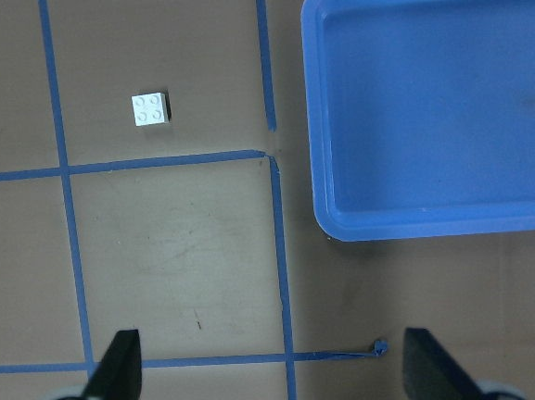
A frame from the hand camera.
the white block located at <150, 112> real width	3.5 centimeters
